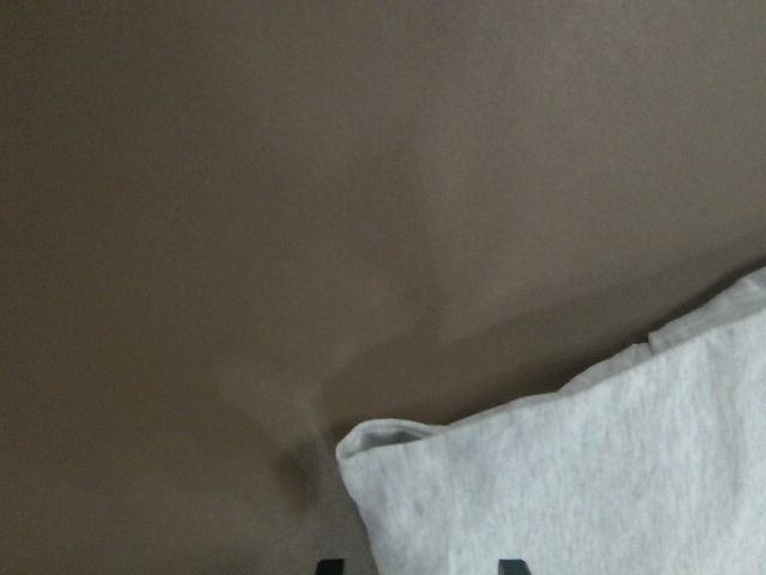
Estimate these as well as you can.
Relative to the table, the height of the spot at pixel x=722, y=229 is 0 cm.
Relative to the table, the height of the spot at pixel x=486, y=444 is 2 cm.
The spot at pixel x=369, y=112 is 0 cm above the table.
